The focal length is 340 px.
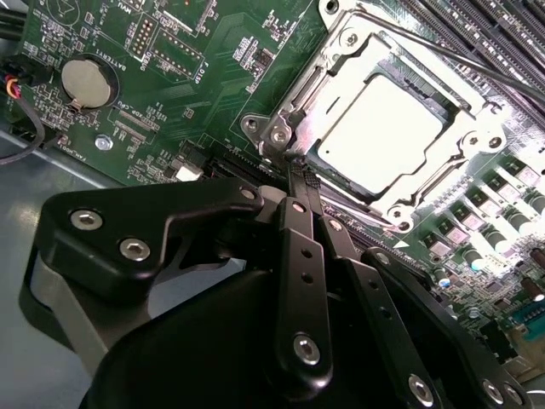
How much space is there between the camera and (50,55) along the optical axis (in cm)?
13.8

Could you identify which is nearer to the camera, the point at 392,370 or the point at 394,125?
the point at 392,370

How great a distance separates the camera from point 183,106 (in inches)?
5.77

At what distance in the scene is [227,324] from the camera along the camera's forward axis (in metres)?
0.071

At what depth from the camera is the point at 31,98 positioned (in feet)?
0.483

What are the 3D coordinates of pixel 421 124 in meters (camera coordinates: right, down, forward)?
(0.063, -0.032, 0.140)

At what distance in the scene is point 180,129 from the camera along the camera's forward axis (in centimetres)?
15.2

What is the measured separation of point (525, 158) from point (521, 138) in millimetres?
11

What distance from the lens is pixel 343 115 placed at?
0.456 feet

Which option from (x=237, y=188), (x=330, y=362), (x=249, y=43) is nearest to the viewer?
(x=330, y=362)

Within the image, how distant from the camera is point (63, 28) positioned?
5.20 inches

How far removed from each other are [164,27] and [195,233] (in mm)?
86

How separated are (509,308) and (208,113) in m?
0.210

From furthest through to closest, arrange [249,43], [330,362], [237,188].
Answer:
[249,43] > [237,188] > [330,362]

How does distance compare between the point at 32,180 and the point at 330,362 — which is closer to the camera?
the point at 330,362

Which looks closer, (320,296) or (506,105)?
(320,296)

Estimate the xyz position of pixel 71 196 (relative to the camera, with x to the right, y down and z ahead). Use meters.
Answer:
(-0.046, -0.001, 0.077)

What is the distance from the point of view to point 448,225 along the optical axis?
6.72 inches

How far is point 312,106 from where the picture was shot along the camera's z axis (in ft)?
0.453

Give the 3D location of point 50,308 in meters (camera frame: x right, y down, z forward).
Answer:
(-0.049, 0.024, 0.074)

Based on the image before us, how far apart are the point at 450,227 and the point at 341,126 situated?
3.16 inches

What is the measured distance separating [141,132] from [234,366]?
4.79 inches

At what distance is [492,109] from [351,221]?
0.079 m
